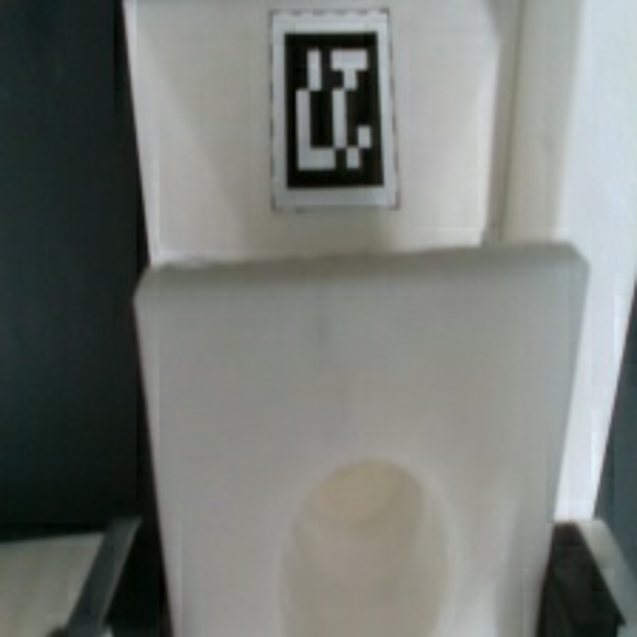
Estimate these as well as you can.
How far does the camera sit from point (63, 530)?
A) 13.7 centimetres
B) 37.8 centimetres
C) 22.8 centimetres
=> A
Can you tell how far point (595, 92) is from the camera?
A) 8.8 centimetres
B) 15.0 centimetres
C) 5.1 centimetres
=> A
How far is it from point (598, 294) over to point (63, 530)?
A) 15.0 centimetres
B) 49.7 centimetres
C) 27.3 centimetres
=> A
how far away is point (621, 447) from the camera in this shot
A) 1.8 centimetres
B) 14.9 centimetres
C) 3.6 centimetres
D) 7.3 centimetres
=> B
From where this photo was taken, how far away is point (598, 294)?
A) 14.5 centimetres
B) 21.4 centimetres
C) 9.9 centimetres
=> C
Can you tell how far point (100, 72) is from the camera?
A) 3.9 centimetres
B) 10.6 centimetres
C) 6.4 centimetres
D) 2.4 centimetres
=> B
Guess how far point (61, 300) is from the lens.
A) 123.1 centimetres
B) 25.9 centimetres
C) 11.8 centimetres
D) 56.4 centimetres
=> C
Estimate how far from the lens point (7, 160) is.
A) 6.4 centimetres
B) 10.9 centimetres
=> B
